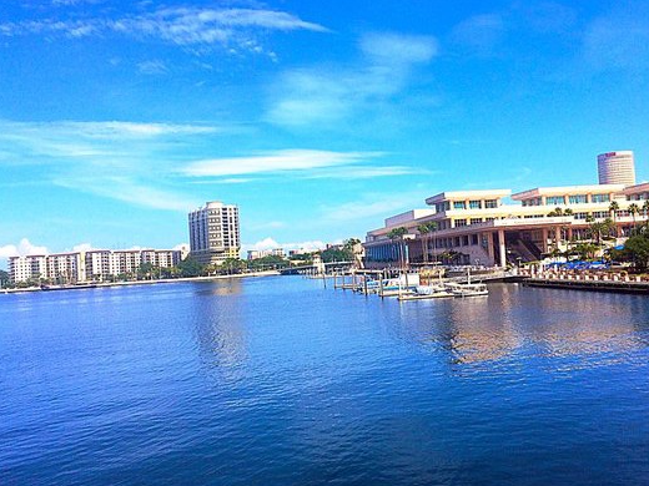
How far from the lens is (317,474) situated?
19.7 metres

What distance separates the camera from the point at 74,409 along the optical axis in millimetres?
30859

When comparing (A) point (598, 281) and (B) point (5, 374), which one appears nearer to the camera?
(B) point (5, 374)

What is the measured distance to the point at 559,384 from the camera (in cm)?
2818

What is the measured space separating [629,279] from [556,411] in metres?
52.5

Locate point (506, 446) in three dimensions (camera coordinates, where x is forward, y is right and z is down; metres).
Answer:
(20.89, 6.64, 7.47)

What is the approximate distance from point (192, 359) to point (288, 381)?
13.0 metres

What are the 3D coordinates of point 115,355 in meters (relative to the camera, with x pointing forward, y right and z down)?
(48.66, -17.75, 9.60)

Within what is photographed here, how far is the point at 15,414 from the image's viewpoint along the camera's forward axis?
1213 inches

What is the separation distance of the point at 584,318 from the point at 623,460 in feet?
105

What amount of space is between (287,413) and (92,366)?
76.3 ft

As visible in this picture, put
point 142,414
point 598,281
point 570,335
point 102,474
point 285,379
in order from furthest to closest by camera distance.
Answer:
point 598,281 > point 570,335 > point 285,379 > point 142,414 > point 102,474

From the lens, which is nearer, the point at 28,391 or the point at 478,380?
the point at 478,380

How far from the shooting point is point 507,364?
3312 centimetres

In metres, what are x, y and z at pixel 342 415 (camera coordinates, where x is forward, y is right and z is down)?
(25.68, 0.81, 7.77)

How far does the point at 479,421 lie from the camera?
23.6 meters

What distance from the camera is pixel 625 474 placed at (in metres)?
18.1

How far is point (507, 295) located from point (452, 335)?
31555mm

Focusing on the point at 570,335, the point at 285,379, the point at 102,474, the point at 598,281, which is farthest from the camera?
the point at 598,281

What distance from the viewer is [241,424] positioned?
84.3 ft

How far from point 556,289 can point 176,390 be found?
5977 cm

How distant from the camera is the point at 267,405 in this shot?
28.4 metres

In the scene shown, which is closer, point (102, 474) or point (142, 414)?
point (102, 474)
